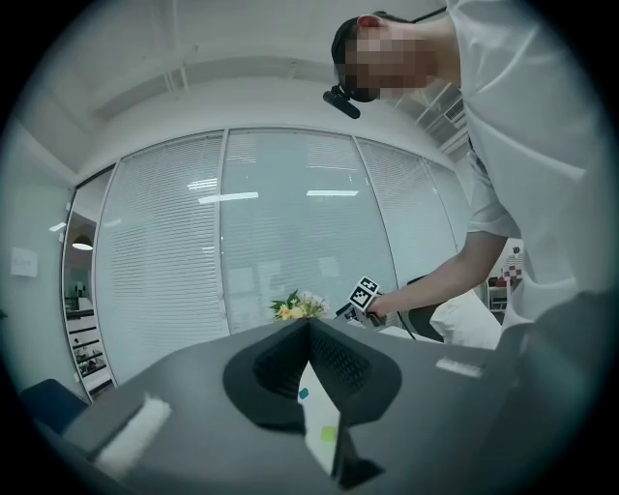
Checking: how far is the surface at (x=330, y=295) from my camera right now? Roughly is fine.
The surface at (x=330, y=295) sits about 0.80 metres away.
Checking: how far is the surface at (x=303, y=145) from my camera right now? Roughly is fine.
The surface at (x=303, y=145) sits about 0.96 metres away.
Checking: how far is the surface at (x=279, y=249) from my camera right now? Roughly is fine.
The surface at (x=279, y=249) sits about 0.79 metres away.
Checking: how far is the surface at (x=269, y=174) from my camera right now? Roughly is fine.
The surface at (x=269, y=174) sits about 0.86 metres away.
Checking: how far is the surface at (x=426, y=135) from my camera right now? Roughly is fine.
The surface at (x=426, y=135) sits about 1.49 metres away.
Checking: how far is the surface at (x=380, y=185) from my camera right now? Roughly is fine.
The surface at (x=380, y=185) sits about 1.03 metres away.
